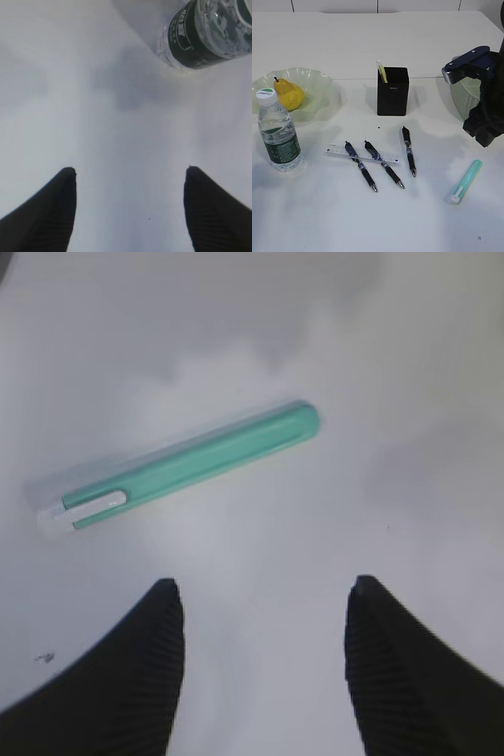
> Is it the case that pixel <101, 376> lies farther from the camera than the counter at <477, 567>?
No.
> Hey, which is nearer the camera, pixel <400, 639> or pixel <420, 375>?
Pixel <400, 639>.
> I want to know how far pixel <327, 463> is from the camera.
Approx. 244 millimeters.
> From this vantage point, how far off is the knife at <183, 465>?
Approx. 225 millimeters.
> From where this photo was taken, how far away is pixel <379, 355>?
Approx. 232 millimeters.
> How far is it from the counter at <477, 567> over to the knife at <183, 465>?
Approx. 165 millimeters.
